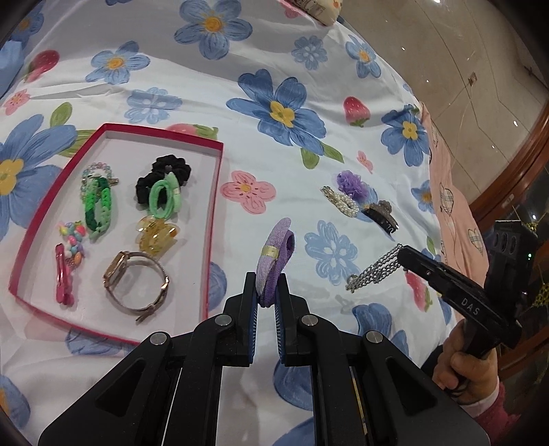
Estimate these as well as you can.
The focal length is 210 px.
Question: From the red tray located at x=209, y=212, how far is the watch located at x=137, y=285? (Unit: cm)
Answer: 12.3 centimeters

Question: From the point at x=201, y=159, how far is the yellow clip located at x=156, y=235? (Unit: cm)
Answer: 16.3 centimeters

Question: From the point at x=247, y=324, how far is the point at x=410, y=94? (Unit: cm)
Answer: 106.1 centimeters

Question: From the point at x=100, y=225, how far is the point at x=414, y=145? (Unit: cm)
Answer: 90.9 centimeters

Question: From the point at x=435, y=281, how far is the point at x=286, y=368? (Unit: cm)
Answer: 15.9 centimeters

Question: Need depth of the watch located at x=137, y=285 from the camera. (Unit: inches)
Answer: 6.7 inches

